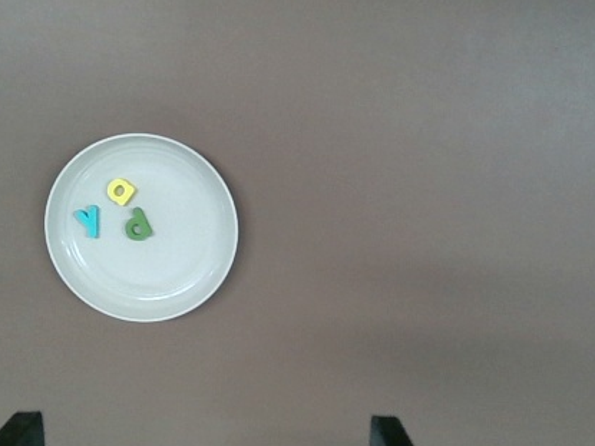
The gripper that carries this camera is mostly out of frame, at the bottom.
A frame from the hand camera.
Q1. quick check: the plate at pixel (145, 258) left or right of the tool tip
A1. left

